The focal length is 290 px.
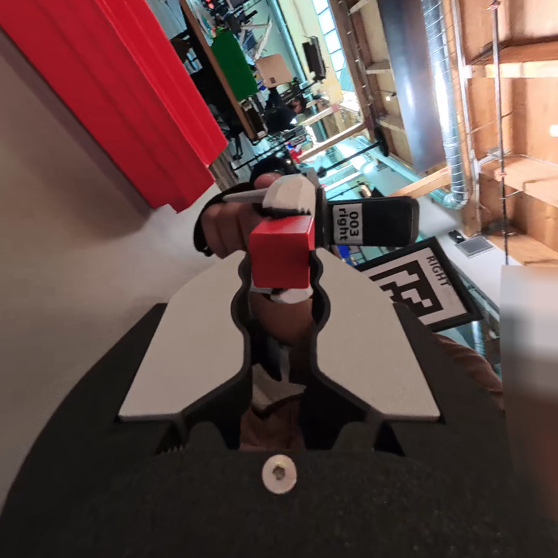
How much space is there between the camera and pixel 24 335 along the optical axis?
19.7cm

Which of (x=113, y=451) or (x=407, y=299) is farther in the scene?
(x=407, y=299)

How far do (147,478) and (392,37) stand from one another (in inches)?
186.21

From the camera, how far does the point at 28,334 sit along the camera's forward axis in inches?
7.87

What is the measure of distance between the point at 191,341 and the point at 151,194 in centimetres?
36.6

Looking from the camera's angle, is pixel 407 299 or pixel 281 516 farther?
pixel 407 299

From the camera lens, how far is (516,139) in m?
3.552

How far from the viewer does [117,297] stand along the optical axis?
28.4 centimetres

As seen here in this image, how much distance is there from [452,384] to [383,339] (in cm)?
1.9

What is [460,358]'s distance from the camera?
41.9cm

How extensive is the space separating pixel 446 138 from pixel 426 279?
12.455 ft

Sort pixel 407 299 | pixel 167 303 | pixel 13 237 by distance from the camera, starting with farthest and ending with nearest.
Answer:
pixel 407 299 > pixel 13 237 > pixel 167 303

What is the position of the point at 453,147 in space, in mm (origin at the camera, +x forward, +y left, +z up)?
(3596, -2232, 1695)

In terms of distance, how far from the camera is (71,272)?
25.0cm

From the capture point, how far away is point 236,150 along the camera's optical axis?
4153 millimetres

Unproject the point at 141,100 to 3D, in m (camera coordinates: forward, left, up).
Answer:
(0.315, 0.150, 0.197)

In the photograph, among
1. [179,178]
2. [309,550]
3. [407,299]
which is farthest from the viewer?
[407,299]

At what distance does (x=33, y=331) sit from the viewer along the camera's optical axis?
0.667 feet

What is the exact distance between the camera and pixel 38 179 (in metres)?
0.255

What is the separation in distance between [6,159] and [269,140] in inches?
197.07

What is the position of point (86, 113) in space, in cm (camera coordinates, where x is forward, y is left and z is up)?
(32.7, 21.7, 18.9)

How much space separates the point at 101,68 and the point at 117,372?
36.1 centimetres
